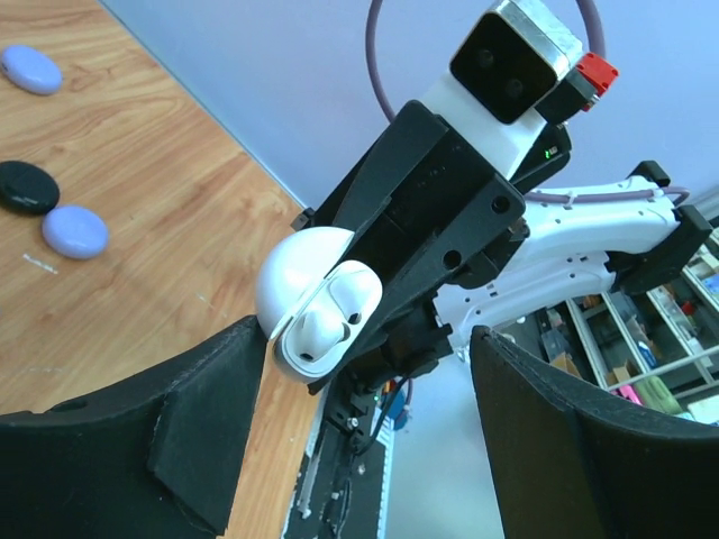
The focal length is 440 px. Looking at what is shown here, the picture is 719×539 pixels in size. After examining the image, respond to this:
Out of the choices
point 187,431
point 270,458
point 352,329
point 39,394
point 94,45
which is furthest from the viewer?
point 94,45

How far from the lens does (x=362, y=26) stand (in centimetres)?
64.6

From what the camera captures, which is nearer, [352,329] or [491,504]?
[352,329]

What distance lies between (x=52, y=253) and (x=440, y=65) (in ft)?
1.855

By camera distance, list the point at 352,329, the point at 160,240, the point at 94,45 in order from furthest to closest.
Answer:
the point at 94,45 > the point at 160,240 > the point at 352,329

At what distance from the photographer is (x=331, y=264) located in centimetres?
14.5

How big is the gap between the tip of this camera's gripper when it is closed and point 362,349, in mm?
41

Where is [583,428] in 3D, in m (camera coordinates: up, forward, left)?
(-0.024, 0.068, -0.034)

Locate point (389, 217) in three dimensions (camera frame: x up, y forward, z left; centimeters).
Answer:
(2.8, 21.6, -1.1)

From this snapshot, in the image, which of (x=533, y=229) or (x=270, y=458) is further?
(x=270, y=458)

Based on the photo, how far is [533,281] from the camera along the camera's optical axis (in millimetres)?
484

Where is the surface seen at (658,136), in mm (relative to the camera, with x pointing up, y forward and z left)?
(208, 658, -444)

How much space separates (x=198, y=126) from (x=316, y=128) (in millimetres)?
201

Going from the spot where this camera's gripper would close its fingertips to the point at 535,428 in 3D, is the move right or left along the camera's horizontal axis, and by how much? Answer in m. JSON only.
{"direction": "right", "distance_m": 0.034}

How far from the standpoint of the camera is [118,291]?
0.386 m

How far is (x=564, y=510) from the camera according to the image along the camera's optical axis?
0.074 meters

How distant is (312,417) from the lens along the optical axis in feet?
1.601

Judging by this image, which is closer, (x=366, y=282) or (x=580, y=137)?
(x=366, y=282)

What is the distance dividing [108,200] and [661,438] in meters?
0.485

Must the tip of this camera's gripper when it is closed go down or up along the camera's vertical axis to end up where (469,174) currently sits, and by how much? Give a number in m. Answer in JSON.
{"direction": "up", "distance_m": 0.065}

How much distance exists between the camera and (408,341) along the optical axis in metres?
0.504

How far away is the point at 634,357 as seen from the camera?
3.798 meters

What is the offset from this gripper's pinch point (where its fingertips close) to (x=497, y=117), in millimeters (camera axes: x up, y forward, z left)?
(92, 55, -62)

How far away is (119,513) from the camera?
0.067 m

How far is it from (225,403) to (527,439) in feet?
0.231

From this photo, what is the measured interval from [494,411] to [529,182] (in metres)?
0.222

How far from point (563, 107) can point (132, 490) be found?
0.204m
